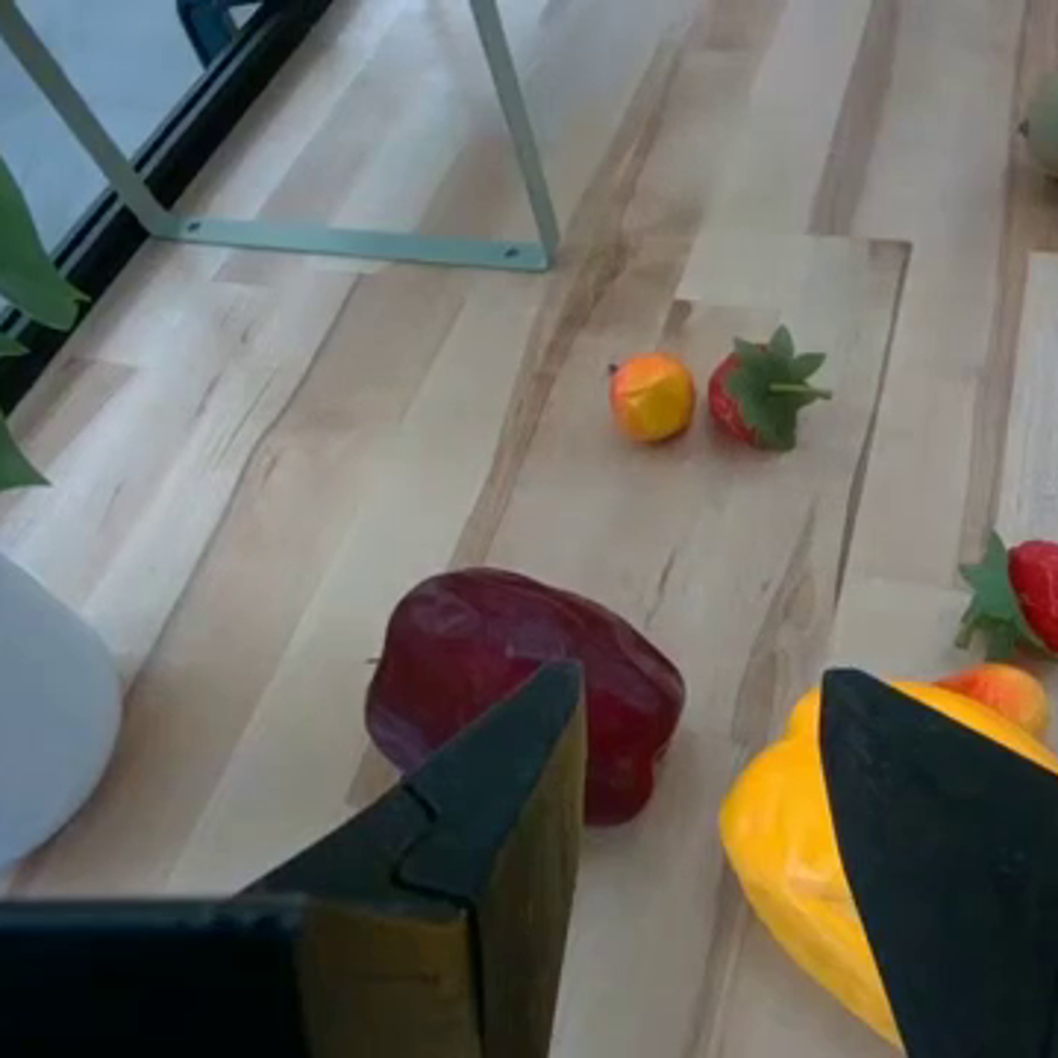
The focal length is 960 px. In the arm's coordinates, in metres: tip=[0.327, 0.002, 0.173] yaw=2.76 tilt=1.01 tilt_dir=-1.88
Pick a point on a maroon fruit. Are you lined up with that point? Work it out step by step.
Maroon fruit: at (471, 648)
Where the gripper would land if lowered straight down: (735, 1009)
Offset right in the image ≈ -0.059 m
Offset up in the image ≈ 0.072 m
Image right, in the arm's axes = (cos(yaw), sin(yaw)) = (cos(2.76), sin(2.76)) = (-0.928, 0.372)
Image up, in the arm's axes = (-sin(yaw), cos(yaw)) = (-0.372, -0.928)
Move = offset right × image right + offset up × image up = -0.059 × (-0.928, 0.372) + 0.072 × (-0.372, -0.928) = (0.028, -0.089) m
New position = tip + move = (0.327, 0.002) + (0.028, -0.089) = (0.355, -0.087) m
Distance to move = √(0.028² + (-0.089)²) = 0.093 m
Lined up (within 0.02 m)? 0.093 ≥ 0.02, so no
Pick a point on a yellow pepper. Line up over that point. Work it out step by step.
Yellow pepper: at (794, 844)
Where the gripper would land if lowered straight down: (735, 1009)
Offset right in the image ≈ 0.016 m
Offset up in the image ≈ 0.019 m
Image right, in the arm's axes = (cos(yaw), sin(yaw)) = (cos(2.76), sin(2.76)) = (-0.928, 0.372)
Image up, in the arm's axes = (-sin(yaw), cos(yaw)) = (-0.372, -0.928)
Move = offset right × image right + offset up × image up = 0.016 × (-0.928, 0.372) + 0.019 × (-0.372, -0.928) = (-0.022, -0.012) m
New position = tip + move = (0.327, 0.002) + (-0.022, -0.012) = (0.305, -0.010) m
Distance to move = √((-0.022)² + (-0.012)²) = 0.025 m
Lined up to begin with (within 0.02 m)? 0.025 ≥ 0.02, so no
